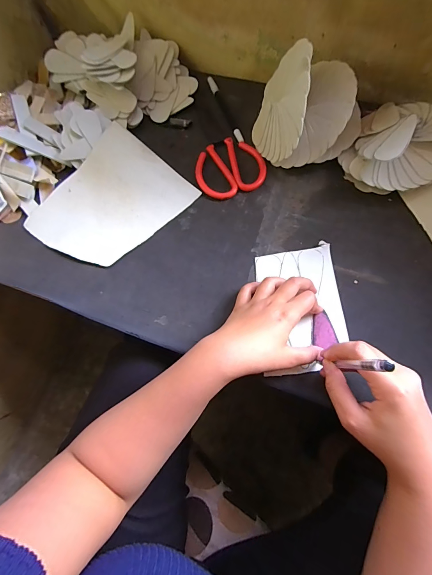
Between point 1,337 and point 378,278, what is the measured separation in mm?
731

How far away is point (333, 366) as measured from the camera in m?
0.286

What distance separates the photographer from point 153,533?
36.7cm

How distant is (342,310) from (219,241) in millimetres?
179

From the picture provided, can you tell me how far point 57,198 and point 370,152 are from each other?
432 millimetres

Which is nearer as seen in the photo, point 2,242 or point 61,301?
point 61,301

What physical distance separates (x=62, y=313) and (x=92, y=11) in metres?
0.620

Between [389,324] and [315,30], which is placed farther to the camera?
[315,30]

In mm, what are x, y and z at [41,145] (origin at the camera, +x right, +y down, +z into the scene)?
(-265, -215, 447)

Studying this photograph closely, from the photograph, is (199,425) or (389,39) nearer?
(389,39)

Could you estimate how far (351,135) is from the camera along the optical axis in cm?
39.9

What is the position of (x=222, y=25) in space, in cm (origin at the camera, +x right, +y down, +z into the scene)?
(0.9, -38.5, 42.3)

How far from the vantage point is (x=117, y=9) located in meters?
0.451

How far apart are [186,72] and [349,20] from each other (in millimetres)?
246

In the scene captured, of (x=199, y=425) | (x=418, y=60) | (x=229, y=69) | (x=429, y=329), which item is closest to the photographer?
(x=429, y=329)

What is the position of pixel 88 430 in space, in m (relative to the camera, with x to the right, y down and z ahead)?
(-0.137, 0.154, 0.326)

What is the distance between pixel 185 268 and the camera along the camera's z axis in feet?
1.284

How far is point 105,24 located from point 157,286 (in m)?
0.457

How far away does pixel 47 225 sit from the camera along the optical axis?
0.416m

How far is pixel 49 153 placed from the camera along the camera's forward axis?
17.60 inches

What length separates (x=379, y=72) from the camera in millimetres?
411

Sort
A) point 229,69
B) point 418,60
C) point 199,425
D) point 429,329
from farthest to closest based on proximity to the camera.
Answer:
point 199,425 > point 229,69 > point 418,60 > point 429,329

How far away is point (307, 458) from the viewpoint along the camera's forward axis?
27.36 inches
